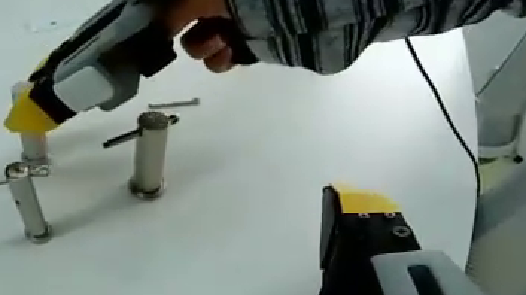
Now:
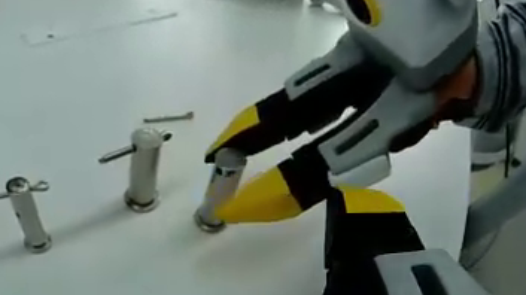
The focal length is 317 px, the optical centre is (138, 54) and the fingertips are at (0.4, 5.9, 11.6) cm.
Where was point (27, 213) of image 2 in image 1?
[27, 201]
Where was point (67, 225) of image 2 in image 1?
[69, 214]
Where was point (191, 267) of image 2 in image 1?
[194, 259]
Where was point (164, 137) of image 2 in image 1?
[170, 120]
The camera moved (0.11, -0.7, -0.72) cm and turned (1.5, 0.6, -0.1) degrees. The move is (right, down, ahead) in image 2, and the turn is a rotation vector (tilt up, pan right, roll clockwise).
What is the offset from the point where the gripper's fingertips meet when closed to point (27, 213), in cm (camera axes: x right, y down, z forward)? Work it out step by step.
Same point in image 1: (27, 201)
Lens distortion: too large to triangulate
Depth by eye ~ 15.5 cm
Right of the camera ~ -6.3 cm
Down from the camera ~ 9.0 cm
From the fingertips = (right, down, depth) - fingertips = (-6.3, 9.0, 15.5) - (0.4, 5.9, 11.6) = (-6.7, 3.1, 3.9) cm
Would closing now pinch that exact spot? no
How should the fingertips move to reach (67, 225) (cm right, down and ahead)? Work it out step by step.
Same point in image 1: (69, 214)
Lens distortion: too large to triangulate
Depth by eye ~ 19.3 cm
Right of the camera ~ -4.9 cm
Down from the camera ~ 11.9 cm
From the fingertips = (right, down, depth) - fingertips = (-4.9, 11.9, 19.3) - (0.4, 5.9, 11.6) = (-5.3, 6.0, 7.7) cm
Would closing now pinch that exact spot? no
